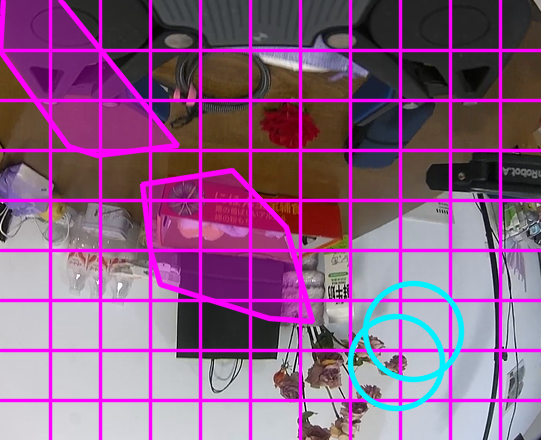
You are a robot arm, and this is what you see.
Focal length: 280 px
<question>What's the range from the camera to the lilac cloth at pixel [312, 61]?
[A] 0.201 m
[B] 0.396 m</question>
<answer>[A]</answer>
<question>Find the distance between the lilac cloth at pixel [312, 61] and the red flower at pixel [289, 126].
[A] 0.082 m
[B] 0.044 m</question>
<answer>[A]</answer>
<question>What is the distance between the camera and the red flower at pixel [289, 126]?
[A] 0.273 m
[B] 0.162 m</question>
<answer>[A]</answer>
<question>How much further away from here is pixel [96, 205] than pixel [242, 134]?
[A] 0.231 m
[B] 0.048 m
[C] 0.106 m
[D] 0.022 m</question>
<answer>[A]</answer>
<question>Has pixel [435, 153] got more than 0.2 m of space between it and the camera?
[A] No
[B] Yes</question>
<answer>[B]</answer>
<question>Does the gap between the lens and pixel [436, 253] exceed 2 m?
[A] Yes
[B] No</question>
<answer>[B]</answer>
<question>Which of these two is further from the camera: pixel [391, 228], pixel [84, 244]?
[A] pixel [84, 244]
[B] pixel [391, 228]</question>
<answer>[B]</answer>
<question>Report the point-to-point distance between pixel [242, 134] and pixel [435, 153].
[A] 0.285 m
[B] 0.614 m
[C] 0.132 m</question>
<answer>[A]</answer>
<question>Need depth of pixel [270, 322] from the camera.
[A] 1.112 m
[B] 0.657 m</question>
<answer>[B]</answer>
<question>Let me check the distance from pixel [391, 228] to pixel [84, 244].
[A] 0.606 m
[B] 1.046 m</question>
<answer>[B]</answer>
